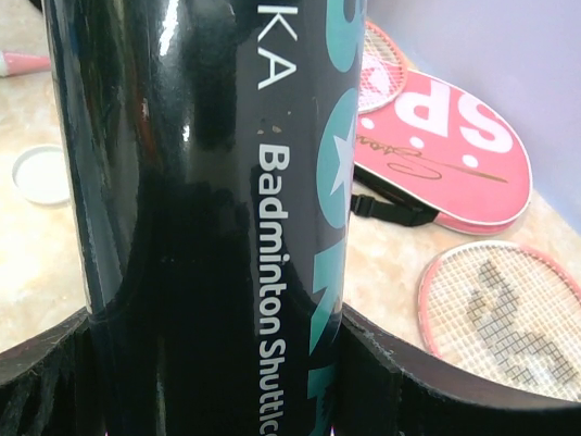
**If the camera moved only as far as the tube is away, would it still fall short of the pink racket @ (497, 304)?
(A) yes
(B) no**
(A)

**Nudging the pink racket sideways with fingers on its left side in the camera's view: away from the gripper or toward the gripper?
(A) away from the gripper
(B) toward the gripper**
(A)

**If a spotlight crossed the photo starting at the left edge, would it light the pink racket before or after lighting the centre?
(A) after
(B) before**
(A)

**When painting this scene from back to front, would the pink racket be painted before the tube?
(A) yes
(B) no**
(A)

